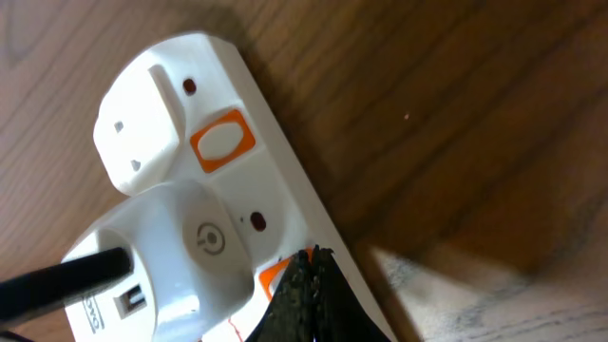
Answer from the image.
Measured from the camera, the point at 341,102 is 4.3 in away.
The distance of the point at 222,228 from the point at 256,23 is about 3.3 in.
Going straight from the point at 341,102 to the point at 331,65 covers 0.5 in.
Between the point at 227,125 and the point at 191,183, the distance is 1.0 in.
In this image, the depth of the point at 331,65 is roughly 4.3 in.
